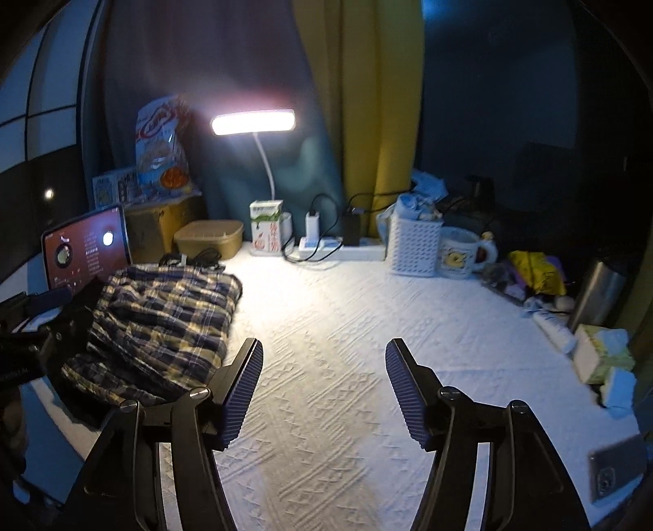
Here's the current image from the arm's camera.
Which is farther from the spot the photo was taken from, pixel (336, 375) or the white textured cloth seen at (327, 335)? Answer in a sentence.
Of pixel (336, 375) and the white textured cloth seen at (327, 335), the camera is farther from the white textured cloth seen at (327, 335).
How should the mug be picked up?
By its handle, keeping it upright
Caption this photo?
Robot grippers facing a lamplit, cluttered table
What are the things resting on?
A white, textured cover
ok so pixel (398, 316) and the cardboard box seen at (159, 225), which one is further away from the camera in this shot
Answer in a sentence.
Of pixel (398, 316) and the cardboard box seen at (159, 225), the one farther from the camera is the cardboard box seen at (159, 225).
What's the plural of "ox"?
Oxen
Is it pixel (418, 312) or pixel (479, 457) that's farther from the camera? Answer in a sentence.
In terms of distance to the camera, between pixel (418, 312) and pixel (479, 457) the larger belongs to pixel (418, 312).
